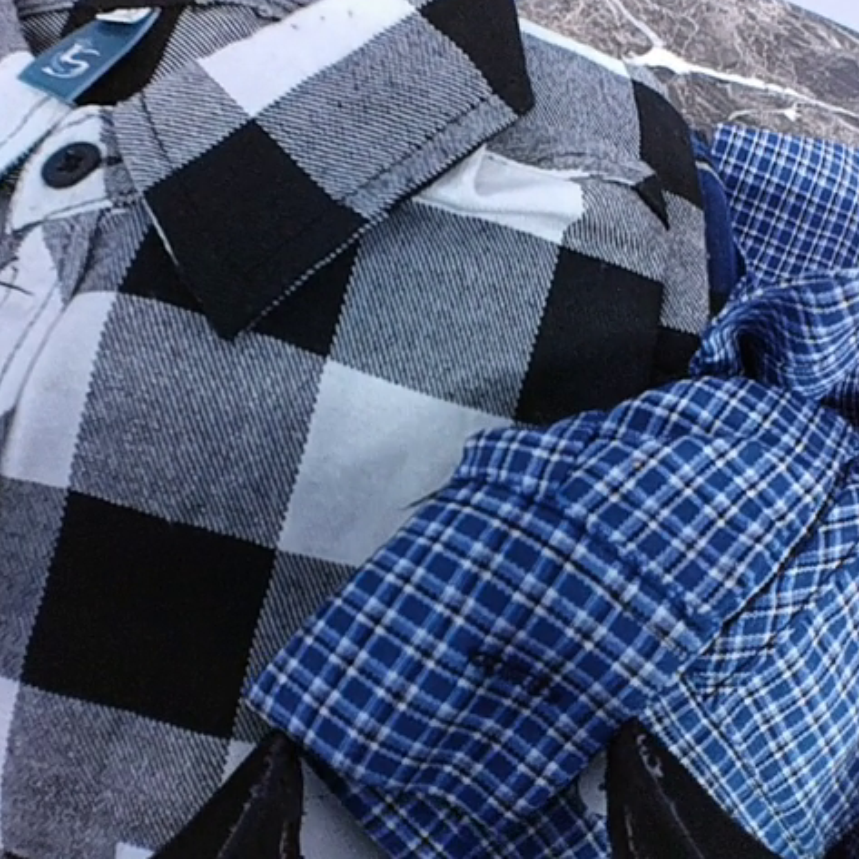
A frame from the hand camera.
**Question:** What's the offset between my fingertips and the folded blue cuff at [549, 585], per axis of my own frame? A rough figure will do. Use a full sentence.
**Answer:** The end effector reaches the folded blue cuff at [549, 585] with its fingertips after moving 14 millimetres to the right, 28 millimetres up and 10 millimetres forward.

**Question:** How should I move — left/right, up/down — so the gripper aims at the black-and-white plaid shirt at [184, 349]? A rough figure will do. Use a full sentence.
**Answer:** The end effector points straight at the black-and-white plaid shirt at [184, 349] after shifting 46 millimetres to the left and 59 millimetres up.

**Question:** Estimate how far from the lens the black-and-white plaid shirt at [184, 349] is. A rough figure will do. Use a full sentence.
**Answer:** The black-and-white plaid shirt at [184, 349] has a depth from the camera of 97 millimetres.

